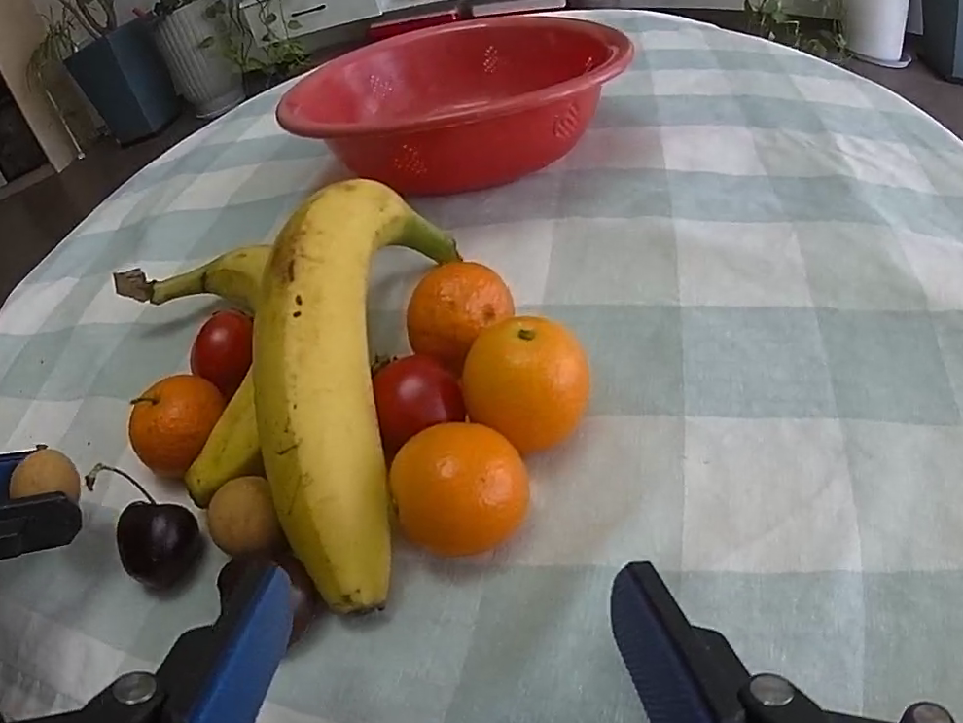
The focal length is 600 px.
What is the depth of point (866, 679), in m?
0.110
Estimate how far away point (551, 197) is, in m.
0.264
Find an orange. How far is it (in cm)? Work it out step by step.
Pixel: (458, 483)
Edges: (391, 488), (528, 488)
Apparent size = 528 - 391 = 137 px
Real size ≈ 3.5 cm
Distance = focal length * real size / apparent size = 600 * 3.5 / 137 = 15.3 cm
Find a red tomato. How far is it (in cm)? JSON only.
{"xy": [415, 390], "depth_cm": 17.6}
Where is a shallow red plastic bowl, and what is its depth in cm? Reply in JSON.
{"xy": [410, 140], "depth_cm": 23.3}
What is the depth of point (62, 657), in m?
0.163
